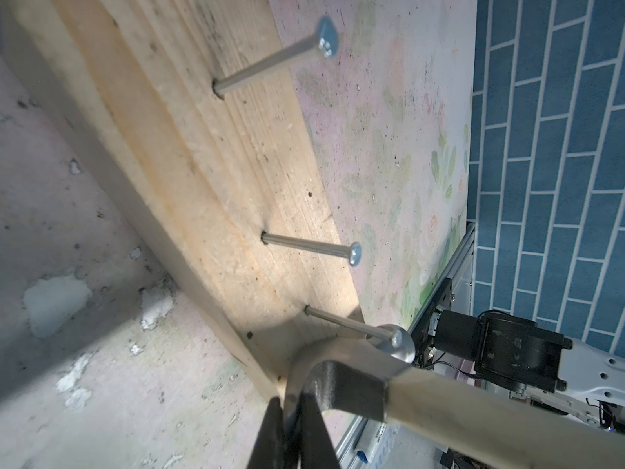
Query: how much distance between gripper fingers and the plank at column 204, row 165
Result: Approximately 8.3 cm
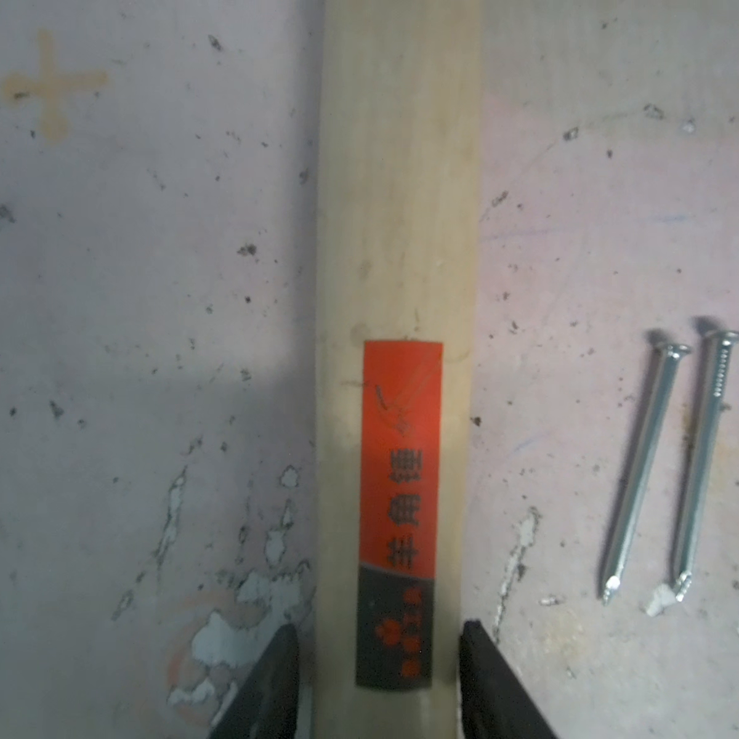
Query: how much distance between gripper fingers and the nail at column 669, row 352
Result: Approximately 9.2 cm
